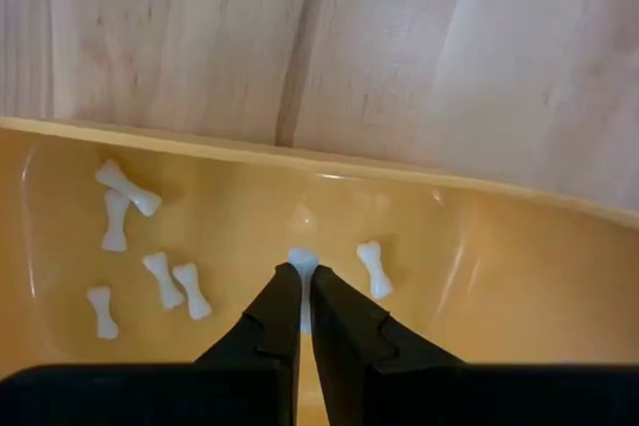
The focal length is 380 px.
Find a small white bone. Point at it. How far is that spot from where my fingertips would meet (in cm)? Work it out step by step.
Where the fingertips would meet: pixel (306, 283), depth ≈ 11.0 cm
Small white bone: pixel (110, 176), depth ≈ 14.1 cm
Forward = object depth - fingertip depth = 14.1 - 11.0 = 3.1 cm
Right of the fingertips ≈ -6.9 cm
Down from the fingertips ≈ -3.4 cm
Distance = √(forward² + right² + down²) = √(3.1² + (-6.9)² + (-3.4)²) = 8.3 cm
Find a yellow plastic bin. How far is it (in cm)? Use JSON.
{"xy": [447, 223], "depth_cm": 15.0}
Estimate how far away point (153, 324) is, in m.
0.167
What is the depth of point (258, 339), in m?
0.065
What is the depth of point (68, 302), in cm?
16.2
